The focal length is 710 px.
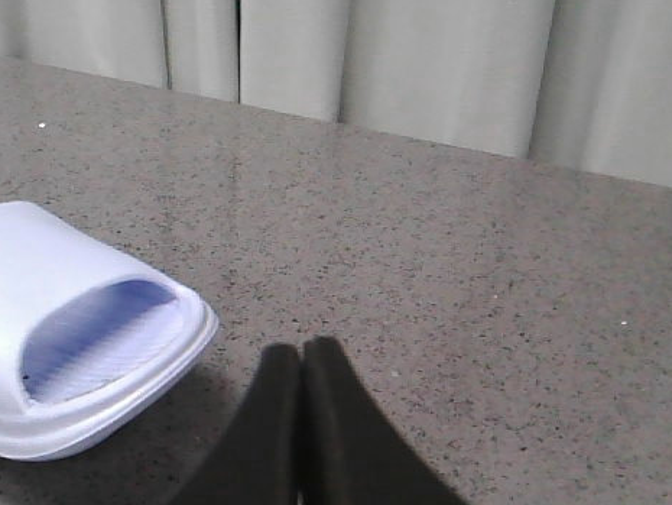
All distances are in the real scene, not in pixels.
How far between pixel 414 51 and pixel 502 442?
0.36m

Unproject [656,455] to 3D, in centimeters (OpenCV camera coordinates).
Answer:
(15.0, 9.4, 34.9)

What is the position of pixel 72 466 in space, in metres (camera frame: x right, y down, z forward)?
(-0.114, 0.092, 0.310)

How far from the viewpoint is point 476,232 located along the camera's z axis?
50.0 centimetres

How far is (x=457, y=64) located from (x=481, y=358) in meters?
0.29

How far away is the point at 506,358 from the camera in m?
0.40

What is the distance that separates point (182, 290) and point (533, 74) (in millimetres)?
394

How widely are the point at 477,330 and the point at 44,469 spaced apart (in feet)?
0.77

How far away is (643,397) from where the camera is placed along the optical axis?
0.38 meters

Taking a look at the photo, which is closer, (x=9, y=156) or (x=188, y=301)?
(x=188, y=301)

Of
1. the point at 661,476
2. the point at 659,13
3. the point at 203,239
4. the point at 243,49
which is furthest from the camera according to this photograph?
the point at 243,49

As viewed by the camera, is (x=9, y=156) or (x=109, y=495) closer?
(x=109, y=495)

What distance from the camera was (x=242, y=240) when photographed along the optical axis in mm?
464

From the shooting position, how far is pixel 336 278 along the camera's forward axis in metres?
0.44

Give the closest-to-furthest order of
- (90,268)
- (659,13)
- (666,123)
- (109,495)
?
(90,268)
(109,495)
(659,13)
(666,123)

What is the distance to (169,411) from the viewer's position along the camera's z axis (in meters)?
0.34

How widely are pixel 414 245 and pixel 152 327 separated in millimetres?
241

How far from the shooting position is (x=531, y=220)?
52.0 cm

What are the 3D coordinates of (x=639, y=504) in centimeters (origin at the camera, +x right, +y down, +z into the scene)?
(13.1, 10.9, 32.5)

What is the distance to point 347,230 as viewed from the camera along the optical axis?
0.49m

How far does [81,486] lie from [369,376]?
14.6 cm

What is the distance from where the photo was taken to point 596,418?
1.197 feet

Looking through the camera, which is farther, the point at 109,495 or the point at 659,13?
the point at 659,13
